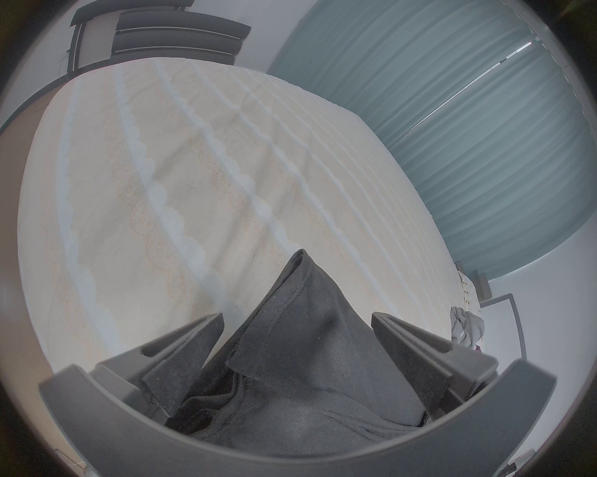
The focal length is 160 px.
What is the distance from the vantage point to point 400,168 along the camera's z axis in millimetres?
840

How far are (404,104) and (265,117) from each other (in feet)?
4.766

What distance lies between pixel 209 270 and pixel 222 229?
3.5 centimetres

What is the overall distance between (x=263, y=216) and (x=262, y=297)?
0.074 metres

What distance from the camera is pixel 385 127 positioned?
1104mm

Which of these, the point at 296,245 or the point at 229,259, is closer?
the point at 229,259

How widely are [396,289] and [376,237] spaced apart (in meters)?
0.095

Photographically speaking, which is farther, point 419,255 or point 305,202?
point 419,255

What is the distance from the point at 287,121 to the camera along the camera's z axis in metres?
0.265

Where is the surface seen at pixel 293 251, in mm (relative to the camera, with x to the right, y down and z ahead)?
(-4, 12, 154)

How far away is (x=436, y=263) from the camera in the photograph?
500 millimetres

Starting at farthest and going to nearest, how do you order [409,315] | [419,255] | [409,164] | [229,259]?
[409,164] → [419,255] → [409,315] → [229,259]

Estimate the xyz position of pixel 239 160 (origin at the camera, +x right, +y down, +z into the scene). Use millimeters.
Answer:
(-63, -85, 159)

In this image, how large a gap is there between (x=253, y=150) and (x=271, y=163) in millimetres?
28

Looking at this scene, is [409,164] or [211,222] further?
[409,164]

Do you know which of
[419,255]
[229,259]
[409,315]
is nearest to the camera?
[229,259]

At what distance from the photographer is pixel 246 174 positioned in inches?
6.17

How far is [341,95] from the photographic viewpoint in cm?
114.9

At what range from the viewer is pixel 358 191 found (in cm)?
29.5

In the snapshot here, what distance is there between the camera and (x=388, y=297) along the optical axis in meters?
0.216

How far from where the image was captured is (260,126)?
0.679ft

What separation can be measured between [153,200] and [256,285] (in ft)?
0.346

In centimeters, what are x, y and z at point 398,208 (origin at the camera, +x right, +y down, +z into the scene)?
(29.1, -8.7, 41.8)
